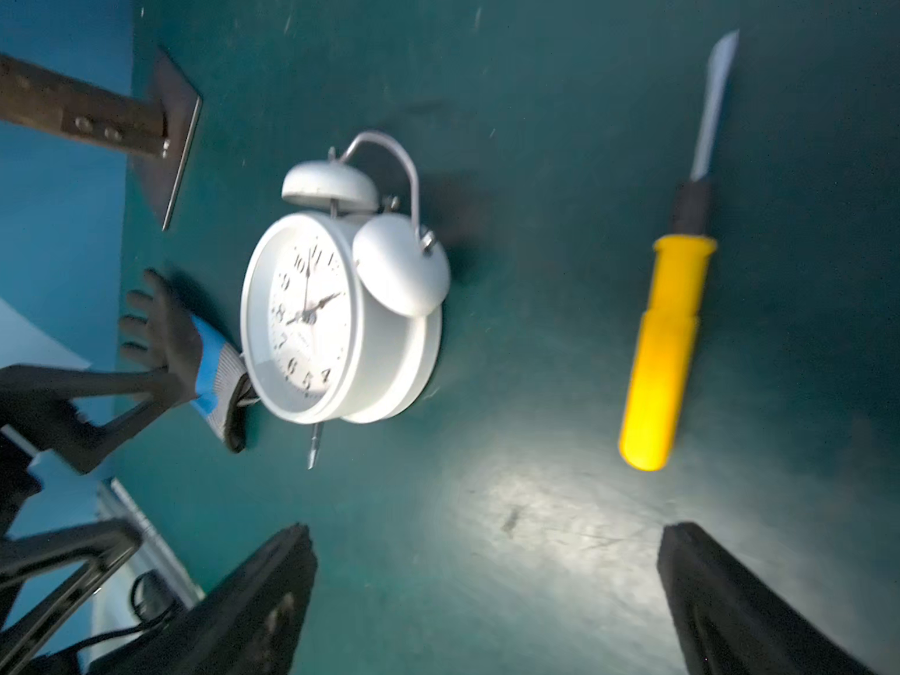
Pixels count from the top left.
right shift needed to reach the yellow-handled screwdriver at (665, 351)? Yes
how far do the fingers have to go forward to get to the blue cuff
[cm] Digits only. 23.0
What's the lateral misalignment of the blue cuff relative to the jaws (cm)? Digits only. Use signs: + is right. -23.5
